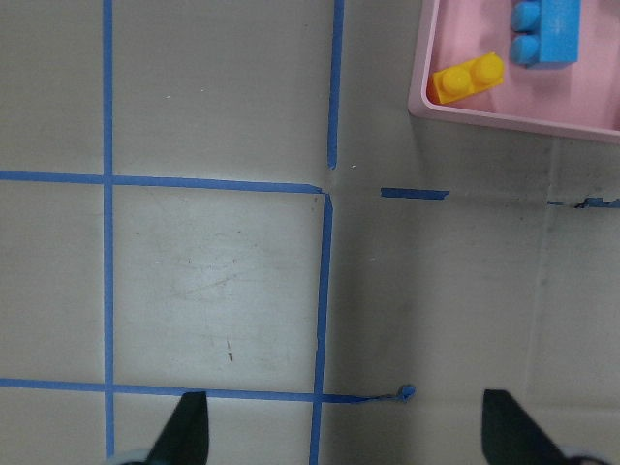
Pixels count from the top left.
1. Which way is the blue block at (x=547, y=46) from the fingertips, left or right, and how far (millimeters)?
Approximately 213 millimeters right.
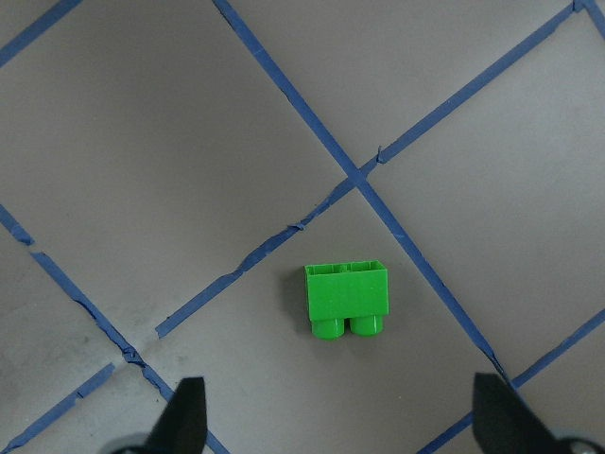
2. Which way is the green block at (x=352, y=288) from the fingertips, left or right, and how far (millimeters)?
Approximately 24 millimeters right.
